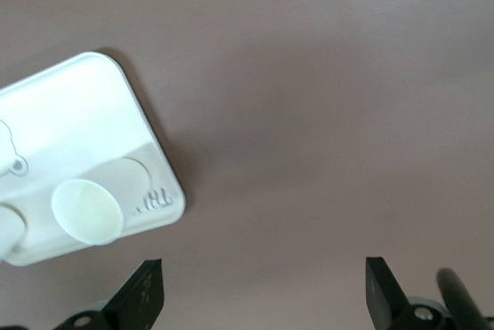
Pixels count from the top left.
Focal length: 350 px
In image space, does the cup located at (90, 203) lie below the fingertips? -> no
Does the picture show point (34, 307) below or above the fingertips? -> below
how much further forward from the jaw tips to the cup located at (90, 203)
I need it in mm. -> 190
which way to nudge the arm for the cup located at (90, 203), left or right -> left
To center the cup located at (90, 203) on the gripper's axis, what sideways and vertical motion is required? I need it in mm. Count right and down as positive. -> [-191, 30]
